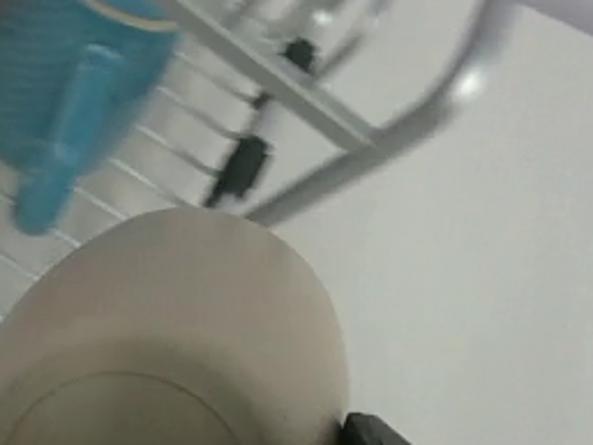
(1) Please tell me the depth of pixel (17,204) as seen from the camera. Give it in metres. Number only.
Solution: 0.343
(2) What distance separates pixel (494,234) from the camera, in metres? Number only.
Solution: 0.591
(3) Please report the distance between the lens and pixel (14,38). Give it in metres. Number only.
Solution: 0.339
